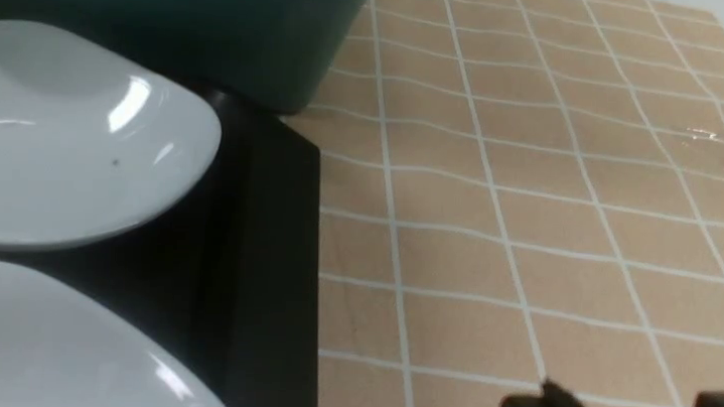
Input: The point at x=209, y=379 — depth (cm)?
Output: 26.3 centimetres
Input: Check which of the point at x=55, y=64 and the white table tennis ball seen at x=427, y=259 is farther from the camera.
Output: No white table tennis ball in view
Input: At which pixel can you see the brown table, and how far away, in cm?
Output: x=583, y=174, 44.9 centimetres
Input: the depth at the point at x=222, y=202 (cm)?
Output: 33.8 centimetres
